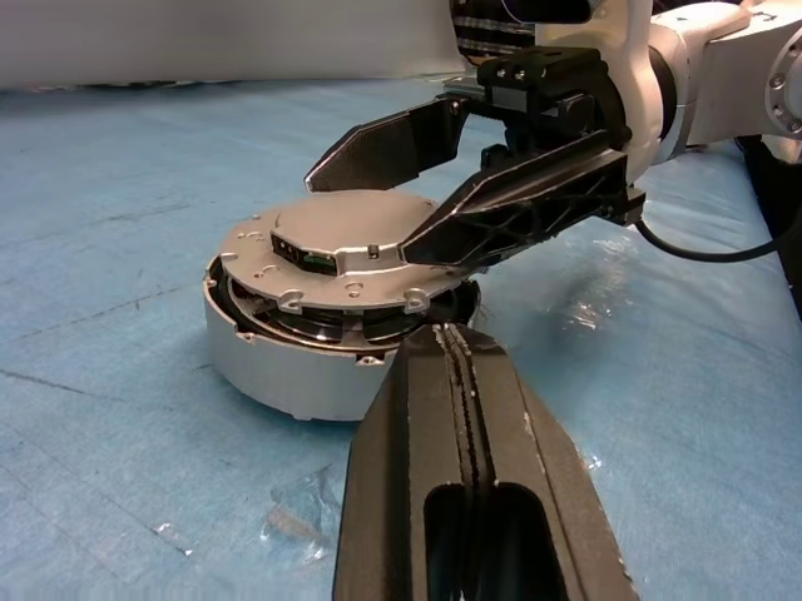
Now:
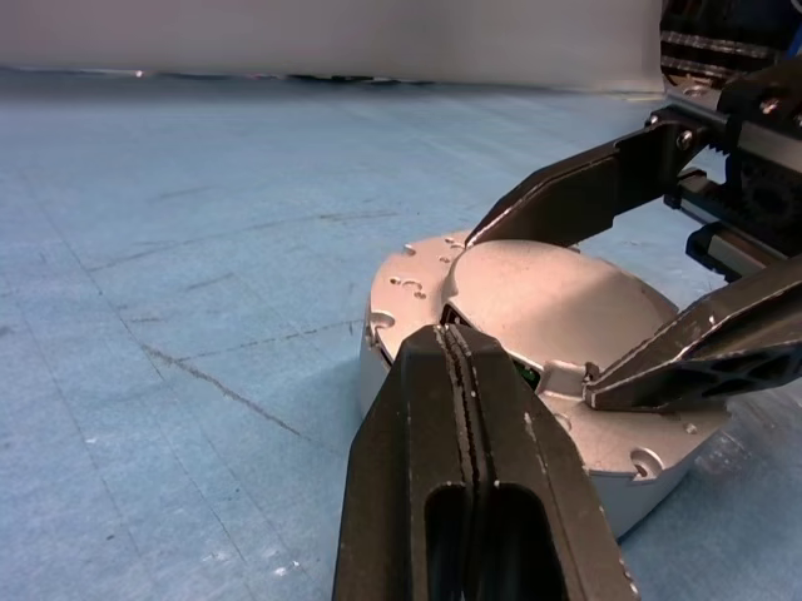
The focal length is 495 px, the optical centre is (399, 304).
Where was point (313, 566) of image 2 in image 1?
[93, 479]
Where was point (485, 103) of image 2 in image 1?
[292, 96]
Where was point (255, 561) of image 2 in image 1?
[37, 488]
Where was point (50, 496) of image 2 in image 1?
out of view
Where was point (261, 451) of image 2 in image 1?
[44, 411]
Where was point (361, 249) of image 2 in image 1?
[152, 240]
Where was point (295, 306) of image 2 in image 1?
[81, 296]
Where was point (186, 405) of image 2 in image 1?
out of view
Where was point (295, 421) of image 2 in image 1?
[79, 384]
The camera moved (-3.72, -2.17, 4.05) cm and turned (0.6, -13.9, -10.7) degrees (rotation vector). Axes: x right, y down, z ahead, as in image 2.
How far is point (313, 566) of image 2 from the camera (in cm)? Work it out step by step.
Match in image 1: (93, 479)
Lens distortion: small
Without the rotation = (93, 479) rotated by (-0.6, 13.9, 10.7) degrees = (215, 422)
Shift in y = 422 - 566 = -144 px
Pixels from centre = 422 - 304 = 118 px
Depth = (focal length * move down - pixels from centre * move ahead) / shift = (495 * (-2.17) - 118 * 4.05) / (-144) = (-1074.15 - 477.9) / (-144) = -1552.05 / (-144) = 10.8 cm
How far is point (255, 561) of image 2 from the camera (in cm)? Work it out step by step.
Match in image 1: (37, 488)
Lens distortion: small
Without the rotation = (37, 488) rotated by (-0.6, 13.9, 10.7) degrees = (172, 418)
Shift in y = 418 - 561 = -143 px
Pixels from centre = 418 - 304 = 114 px
Depth = (focal length * move down - pixels from centre * move ahead) / shift = (495 * (-2.17) - 114 * 4.05) / (-143) = (-1074.15 - 461.7) / (-143) = -1535.85 / (-143) = 10.7 cm
